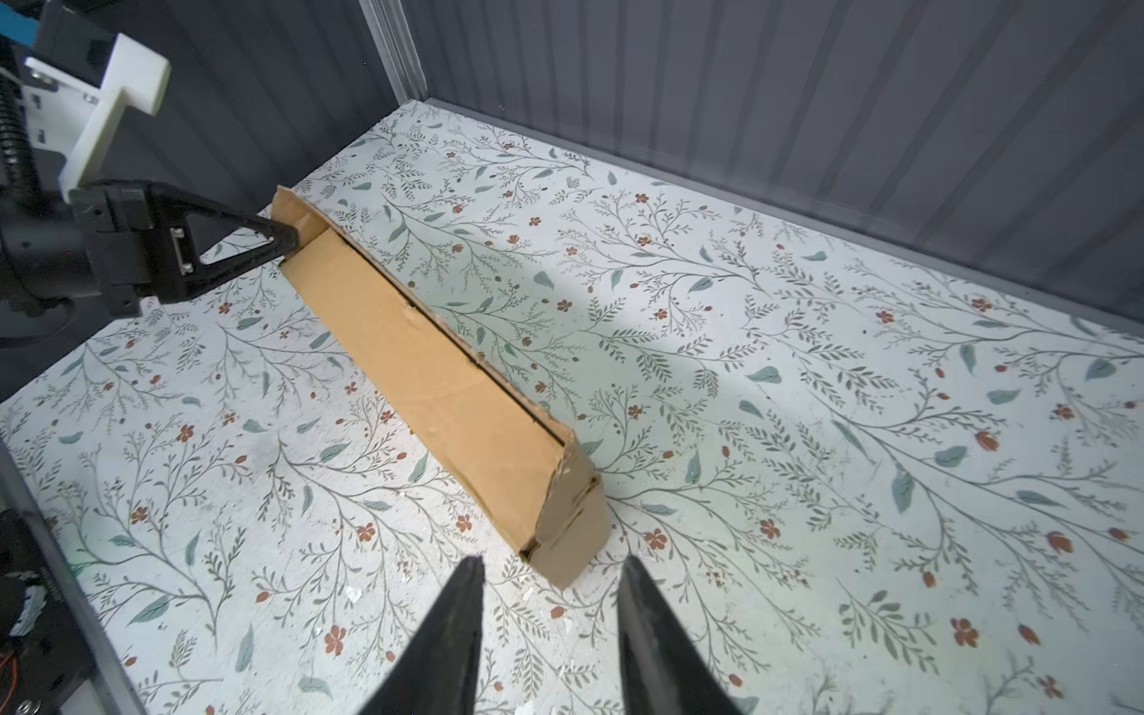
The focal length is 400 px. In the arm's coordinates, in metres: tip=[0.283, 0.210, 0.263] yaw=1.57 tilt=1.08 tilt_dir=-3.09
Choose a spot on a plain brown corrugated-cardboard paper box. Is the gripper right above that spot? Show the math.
Plain brown corrugated-cardboard paper box: at (506, 450)
Where the gripper would land: (577, 625)
Gap right in the image ≈ -0.029 m
Gap up in the image ≈ 0.065 m
Image right, in the arm's axes = (cos(yaw), sin(yaw)) = (cos(1.57), sin(1.57)) = (0.001, 1.000)
Image up, in the arm's axes = (-sin(yaw), cos(yaw)) = (-1.000, 0.001)
Move = gap right · image right + gap up · image up = -0.029 · (0.001, 1.000) + 0.065 · (-1.000, 0.001) = (-0.065, -0.029) m
Target = tip + move = (0.283, 0.210) + (-0.065, -0.029) = (0.218, 0.181) m
Distance to move = √((-0.065)² + (-0.029)²) = 0.071 m
Lined up (within 0.02 m)? 0.071 ≥ 0.02, so no
